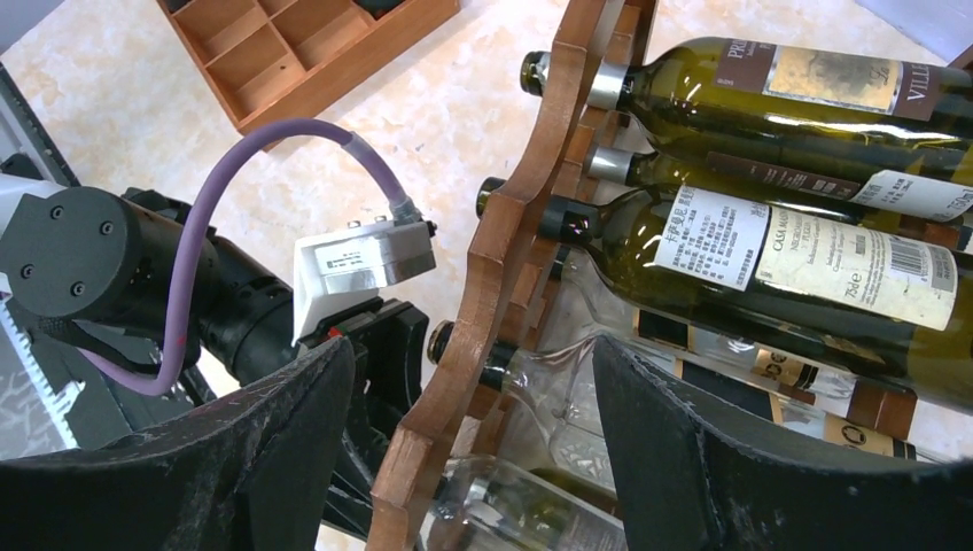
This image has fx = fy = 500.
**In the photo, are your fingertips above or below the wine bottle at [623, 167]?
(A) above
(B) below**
B

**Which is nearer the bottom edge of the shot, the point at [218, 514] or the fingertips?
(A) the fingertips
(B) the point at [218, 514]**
B

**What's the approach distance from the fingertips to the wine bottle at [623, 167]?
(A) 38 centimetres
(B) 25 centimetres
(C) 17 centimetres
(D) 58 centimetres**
B

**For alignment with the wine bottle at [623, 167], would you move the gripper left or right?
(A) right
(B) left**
A

